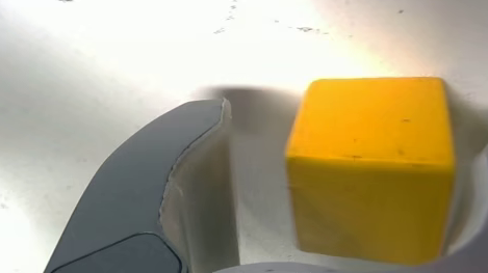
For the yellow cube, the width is 3.8 cm.
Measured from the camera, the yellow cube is 9.5 cm away.
